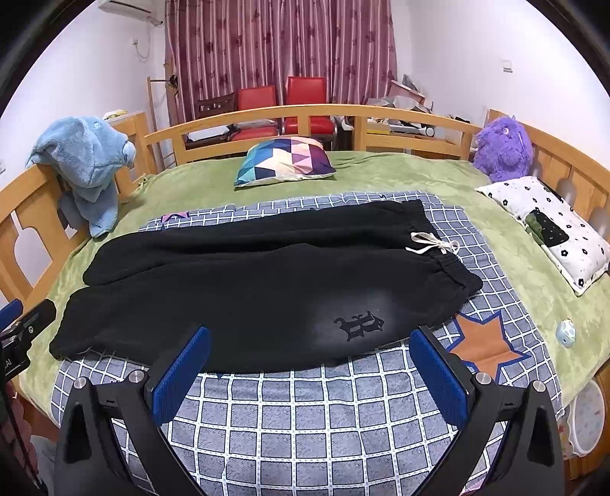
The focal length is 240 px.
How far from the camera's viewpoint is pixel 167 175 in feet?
3.195

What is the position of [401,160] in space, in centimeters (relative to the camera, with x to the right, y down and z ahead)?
(43.9, -48.0, 99.4)

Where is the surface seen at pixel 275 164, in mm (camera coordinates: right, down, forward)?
(-124, -348, 795)

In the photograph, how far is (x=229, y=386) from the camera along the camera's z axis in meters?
0.282

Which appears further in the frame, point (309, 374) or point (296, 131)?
point (296, 131)

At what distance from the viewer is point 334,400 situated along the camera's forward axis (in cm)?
26.9

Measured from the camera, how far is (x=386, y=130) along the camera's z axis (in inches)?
61.62

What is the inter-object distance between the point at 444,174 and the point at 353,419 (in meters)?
1.079

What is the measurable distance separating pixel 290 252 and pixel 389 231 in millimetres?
224

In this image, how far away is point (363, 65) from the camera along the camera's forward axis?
1.744 metres

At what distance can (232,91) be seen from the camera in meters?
1.812

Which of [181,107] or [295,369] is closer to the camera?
[295,369]

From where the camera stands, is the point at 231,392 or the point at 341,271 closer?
the point at 231,392

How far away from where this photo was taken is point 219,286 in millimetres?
405

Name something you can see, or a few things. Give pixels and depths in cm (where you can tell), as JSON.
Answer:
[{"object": "dark logo", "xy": [358, 324], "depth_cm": 34.8}, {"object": "small round toy", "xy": [565, 332]}, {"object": "drawstring", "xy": [433, 242], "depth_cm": 46.8}]

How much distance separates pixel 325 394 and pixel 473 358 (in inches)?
9.57

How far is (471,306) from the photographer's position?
1.204 ft

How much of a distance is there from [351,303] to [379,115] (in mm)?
997
